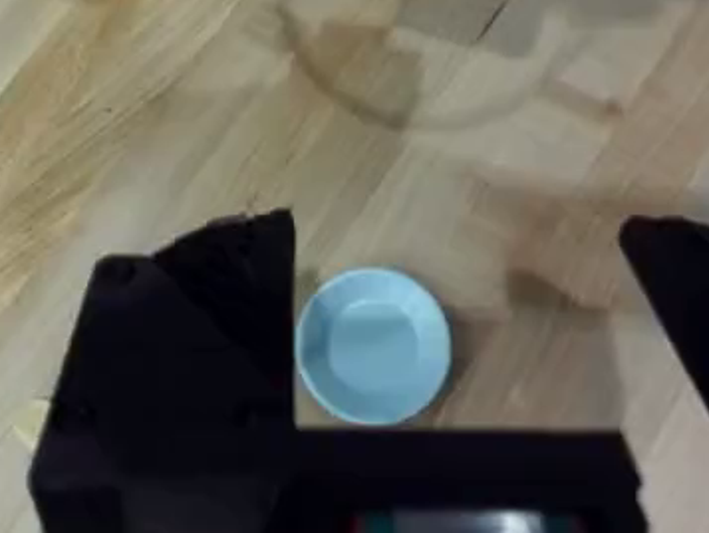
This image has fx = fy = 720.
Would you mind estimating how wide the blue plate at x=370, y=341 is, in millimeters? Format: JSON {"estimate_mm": 77}
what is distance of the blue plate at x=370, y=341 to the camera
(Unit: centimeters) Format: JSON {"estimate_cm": 37.7}
